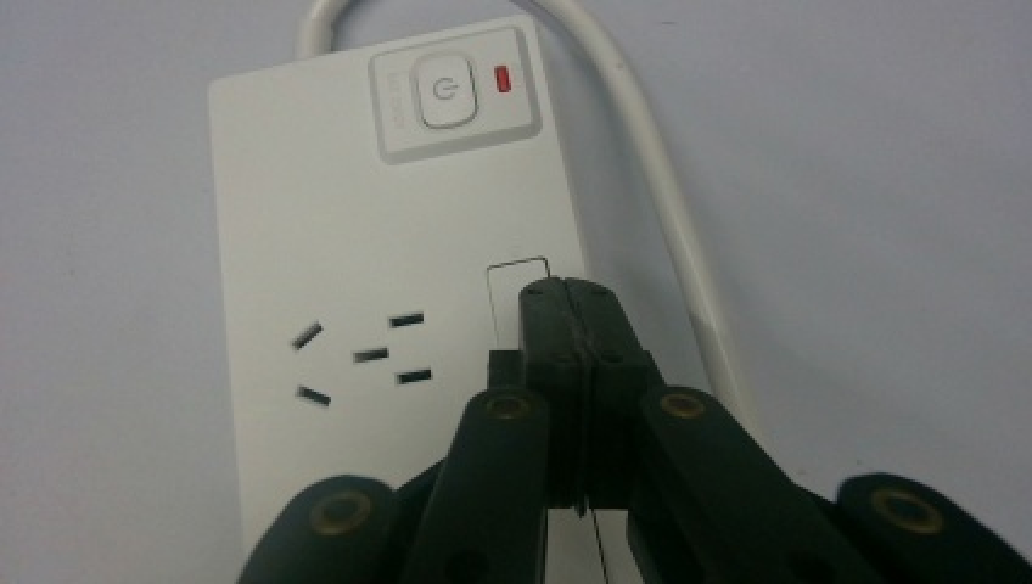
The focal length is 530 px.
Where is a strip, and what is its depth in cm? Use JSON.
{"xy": [354, 208], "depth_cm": 12.4}
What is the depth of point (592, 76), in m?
0.149
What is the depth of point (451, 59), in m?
0.124
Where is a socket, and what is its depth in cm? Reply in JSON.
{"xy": [359, 356], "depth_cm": 11.8}
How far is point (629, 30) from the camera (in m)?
0.151
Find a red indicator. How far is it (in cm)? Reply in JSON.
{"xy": [500, 81], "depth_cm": 12.3}
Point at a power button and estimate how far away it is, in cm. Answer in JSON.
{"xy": [444, 91], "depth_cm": 12.3}
